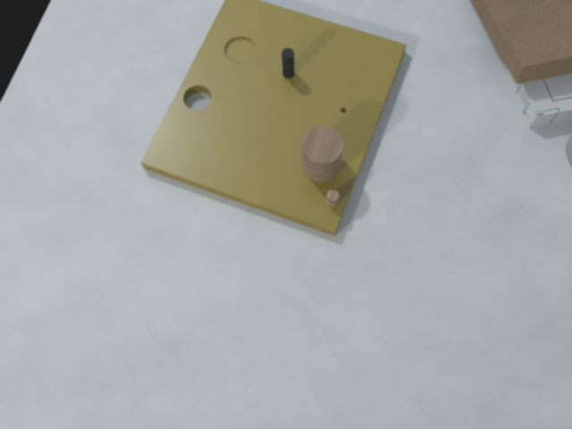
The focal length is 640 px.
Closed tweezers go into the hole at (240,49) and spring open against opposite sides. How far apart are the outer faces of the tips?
Around 3.1 centimeters
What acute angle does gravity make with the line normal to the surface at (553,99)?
Around 0 deg
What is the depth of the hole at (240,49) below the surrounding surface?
Around 0.3 centimeters
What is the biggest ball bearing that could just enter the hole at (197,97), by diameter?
Around 2.6 centimeters
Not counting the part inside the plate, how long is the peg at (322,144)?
Around 3.6 centimeters
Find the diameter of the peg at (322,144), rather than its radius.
Around 3.4 centimeters
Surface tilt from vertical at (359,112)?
Around 90 deg
